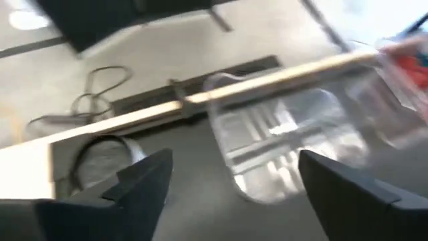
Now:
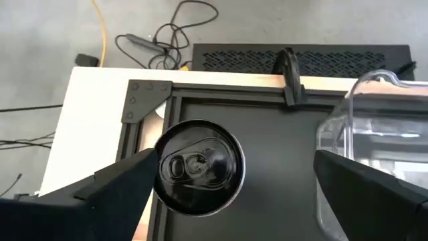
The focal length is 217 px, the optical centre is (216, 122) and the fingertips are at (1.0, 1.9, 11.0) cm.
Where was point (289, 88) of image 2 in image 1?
[183, 106]
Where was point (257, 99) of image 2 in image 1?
[164, 122]
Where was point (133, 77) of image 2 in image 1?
[51, 141]
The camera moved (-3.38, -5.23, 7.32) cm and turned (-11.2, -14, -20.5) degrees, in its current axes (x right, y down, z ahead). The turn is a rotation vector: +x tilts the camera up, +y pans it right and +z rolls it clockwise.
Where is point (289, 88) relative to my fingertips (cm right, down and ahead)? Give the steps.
In image 1: (183, 106)
Lens distortion: small
Without the rotation = (183, 106) rotated by (11.2, 14, 20.5) degrees = (251, 62)
Parallax in x = 251 - 289 = -38 px
Pixels from centre = 251 - 216 = 35 px
Depth = (focal length * move right - pixels from centre * move ahead) / parallax = (217 * (-3.38) - 35 * 7.32) / (-38) = (-733.46 - 256.2) / (-38) = -989.66 / (-38) = 26.0 cm
Right of the camera = (x - centre x) * depth / focal length = (289 - 216) * 26.0 / 217 = 8.7 cm
Down from the camera = (y - centre y) * depth / focal length = (88 - 122) * 26.0 / 217 = -4.1 cm
Offset = (right, down, depth) - fingertips = (8.7, -4.1, 26.0) - (1.0, 1.9, 11.0) = (7.7, -6.0, 15.0) cm
Between the fingers? no
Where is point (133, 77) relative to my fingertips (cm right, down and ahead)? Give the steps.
In image 1: (51, 141)
Lens distortion: small
Without the rotation = (51, 141) rotated by (11.2, 14, 20.5) degrees = (129, 56)
Parallax in y = 56 - 77 = -21 px
Pixels from centre = 56 - 122 = -66 px
Depth = (focal length * move down - pixels from centre * move ahead) / parallax = (217 * (-5.23) - (-66) * 7.32) / (-21) = (-1134.91 - (-483.12)) / (-21) = -651.79 / (-21) = 31.0 cm
Right of the camera = (x - centre x) * depth / focal length = (133 - 216) * 31.0 / 217 = -11.9 cm
Down from the camera = (y - centre y) * depth / focal length = (77 - 122) * 31.0 / 217 = -6.4 cm
Offset = (right, down, depth) - fingertips = (-11.9, -6.4, 31.0) - (1.0, 1.9, 11.0) = (-12.9, -8.3, 20.0) cm
Between the fingers? no
